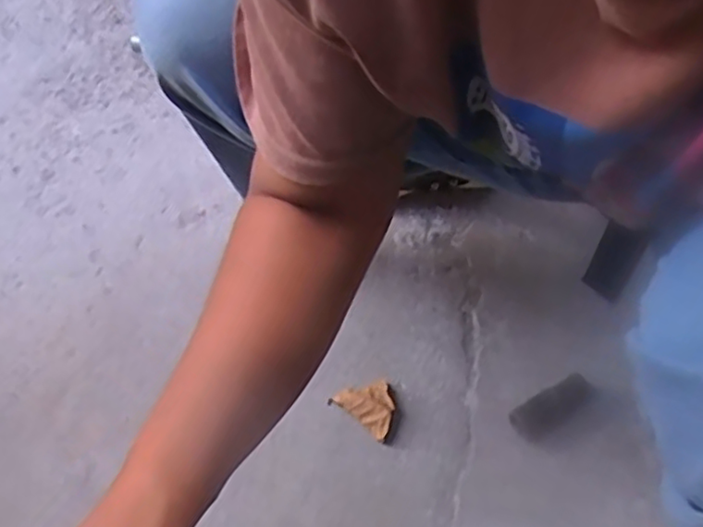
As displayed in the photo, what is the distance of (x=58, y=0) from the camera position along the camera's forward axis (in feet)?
3.336

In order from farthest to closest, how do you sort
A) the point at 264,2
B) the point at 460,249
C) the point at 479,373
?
the point at 460,249, the point at 479,373, the point at 264,2

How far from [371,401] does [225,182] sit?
0.335 meters

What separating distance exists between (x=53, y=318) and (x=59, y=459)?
0.165 metres

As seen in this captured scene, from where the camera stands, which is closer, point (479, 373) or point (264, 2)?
point (264, 2)

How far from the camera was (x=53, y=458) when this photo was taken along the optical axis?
0.612 m

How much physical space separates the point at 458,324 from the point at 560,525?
0.689 ft

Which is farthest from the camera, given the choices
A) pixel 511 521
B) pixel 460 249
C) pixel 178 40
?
pixel 460 249

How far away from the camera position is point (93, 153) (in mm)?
847

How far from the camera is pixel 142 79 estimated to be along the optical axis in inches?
36.33

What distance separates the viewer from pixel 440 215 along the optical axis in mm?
744

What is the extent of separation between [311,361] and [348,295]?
0.050 m

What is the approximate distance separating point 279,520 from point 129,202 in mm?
431

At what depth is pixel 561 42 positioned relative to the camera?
0.835 ft

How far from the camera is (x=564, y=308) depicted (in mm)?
663

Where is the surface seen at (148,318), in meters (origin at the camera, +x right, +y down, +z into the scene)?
(-0.222, 0.060, 0.706)

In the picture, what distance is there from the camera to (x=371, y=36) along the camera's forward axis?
268 mm

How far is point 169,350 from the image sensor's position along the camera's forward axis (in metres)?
0.681

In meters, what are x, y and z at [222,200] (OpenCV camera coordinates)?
(-0.155, -0.076, 0.779)

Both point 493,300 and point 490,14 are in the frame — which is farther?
point 493,300

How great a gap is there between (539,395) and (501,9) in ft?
1.365

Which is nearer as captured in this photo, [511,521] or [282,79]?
[282,79]

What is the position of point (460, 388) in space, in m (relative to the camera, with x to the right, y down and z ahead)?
(0.105, 0.122, 0.628)
